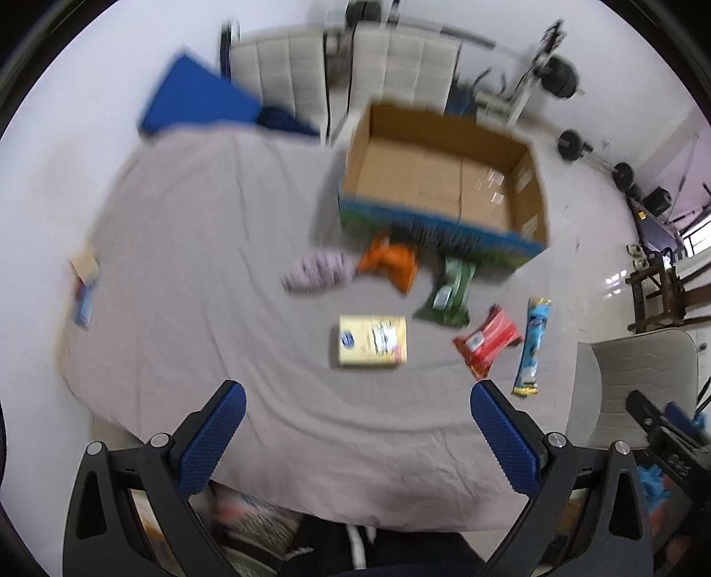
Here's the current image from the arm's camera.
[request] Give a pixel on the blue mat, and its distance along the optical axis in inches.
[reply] 195,106, 19.9 inches
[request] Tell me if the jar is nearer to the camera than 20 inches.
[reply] Not found.
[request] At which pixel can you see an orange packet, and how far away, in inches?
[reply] 391,262, 14.3 inches
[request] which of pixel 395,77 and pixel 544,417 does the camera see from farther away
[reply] pixel 395,77
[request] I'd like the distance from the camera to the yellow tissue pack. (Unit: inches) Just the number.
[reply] 13.2
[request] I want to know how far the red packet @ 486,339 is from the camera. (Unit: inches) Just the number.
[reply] 13.8
